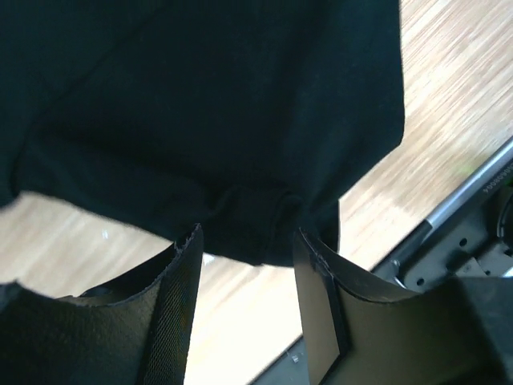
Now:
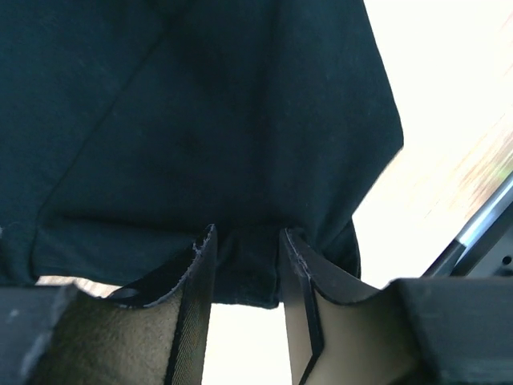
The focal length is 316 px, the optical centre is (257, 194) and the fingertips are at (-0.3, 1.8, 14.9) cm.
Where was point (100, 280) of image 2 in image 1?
[89, 208]
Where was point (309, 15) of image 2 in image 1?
out of view
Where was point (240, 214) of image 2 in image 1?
[246, 167]
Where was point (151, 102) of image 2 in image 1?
[182, 33]
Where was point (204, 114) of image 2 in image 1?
[232, 60]
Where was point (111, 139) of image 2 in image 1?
[132, 61]
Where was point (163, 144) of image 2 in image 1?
[186, 81]
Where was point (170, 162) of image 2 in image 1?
[188, 100]
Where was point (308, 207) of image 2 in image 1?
[308, 179]
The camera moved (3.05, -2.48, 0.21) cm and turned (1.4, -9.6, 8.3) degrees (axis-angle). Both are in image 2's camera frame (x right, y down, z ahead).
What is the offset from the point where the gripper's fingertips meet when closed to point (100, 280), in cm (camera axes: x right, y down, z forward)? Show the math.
Match in image 1: (89, 208)
Lens distortion: small
Corrected for the turn = (89, 208) rotated by (-1.4, 9.6, -8.3) degrees = (155, 233)
Shift in x = 155 - 100 = 55 px
Pixels from centre = 155 - 257 = -102 px
Depth = (focal length * move right - pixels from centre * move ahead) / shift = (316 * 3.05 - (-102) * 0.21) / 55 = (963.8 - (-21.42)) / 55 = 985.22 / 55 = 17.9 cm
Right of the camera = (x - centre x) * depth / focal length = (100 - 257) * 17.9 / 316 = -8.9 cm
Down from the camera = (y - centre y) * depth / focal length = (280 - 194) * 17.9 / 316 = 4.9 cm
From the fingertips = (right, down, depth) - fingertips = (-8.9, 4.9, 17.9) - (-0.3, 1.8, 14.9) = (-8.6, 3.1, 3.0) cm
Between the fingers? no
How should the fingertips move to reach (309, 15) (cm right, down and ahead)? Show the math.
Match in image 1: out of view, so can't triangulate
Depth by eye ≈ 14.3 cm
Right of the camera = (x - centre x) * depth / focal length = (309 - 257) * 14.3 / 316 = 2.4 cm
Down from the camera = (y - centre y) * depth / focal length = (15 - 194) * 14.3 / 316 = -8.1 cm
From the fingertips = (right, down, depth) - fingertips = (2.4, -8.1, 14.3) - (-0.3, 1.8, 14.9) = (2.7, -9.9, -0.6) cm
Between the fingers? no
